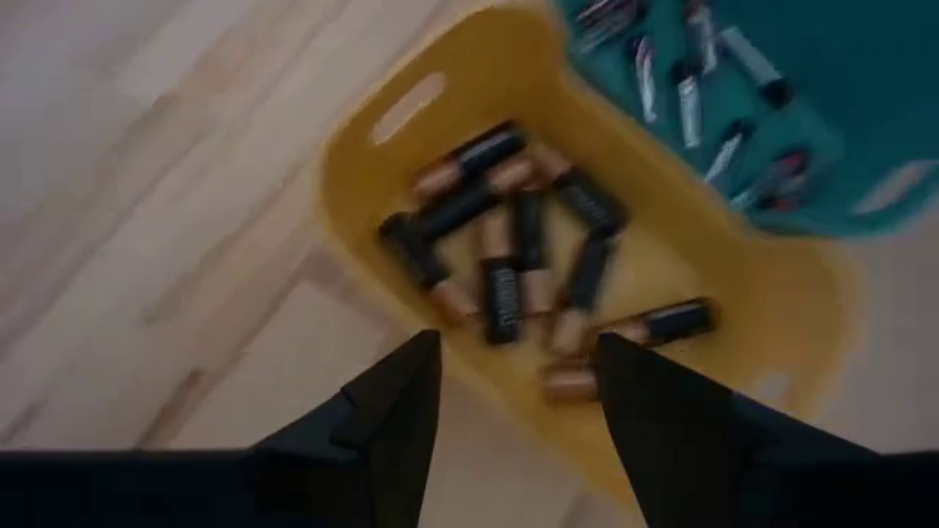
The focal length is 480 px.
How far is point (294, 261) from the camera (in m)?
0.188
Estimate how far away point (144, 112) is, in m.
0.195
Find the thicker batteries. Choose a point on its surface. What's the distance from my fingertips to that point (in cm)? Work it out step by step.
Where the fingertips would meet: pixel (517, 351), depth ≈ 11.0 cm
Thicker batteries: pixel (499, 295), depth ≈ 17.9 cm
Ahead = object depth - fingertip depth = 17.9 - 11.0 = 6.9 cm
Right of the fingertips ≈ 0.0 cm
Down from the fingertips ≈ -0.9 cm
Distance = √(ahead² + right² + down²) = √(6.9² + 0.0² + (-0.9)²) = 7.0 cm
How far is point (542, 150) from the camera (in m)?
0.193
